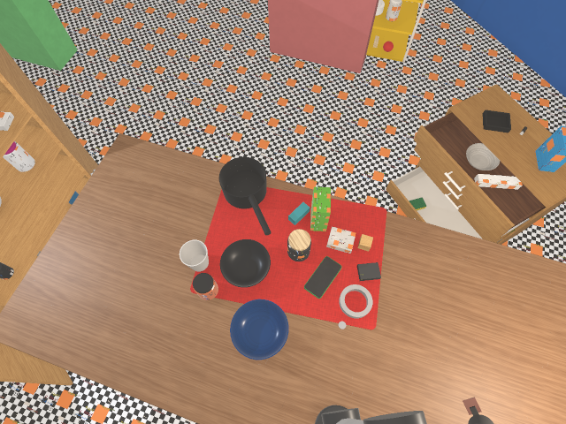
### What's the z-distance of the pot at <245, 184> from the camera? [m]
1.45

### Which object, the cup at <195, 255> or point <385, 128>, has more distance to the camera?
point <385, 128>

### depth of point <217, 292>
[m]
1.25

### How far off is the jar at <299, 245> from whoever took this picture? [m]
1.22

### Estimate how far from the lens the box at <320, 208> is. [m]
1.23

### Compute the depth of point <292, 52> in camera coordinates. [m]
2.72

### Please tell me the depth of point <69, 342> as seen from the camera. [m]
1.20

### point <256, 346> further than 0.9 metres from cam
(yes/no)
Yes

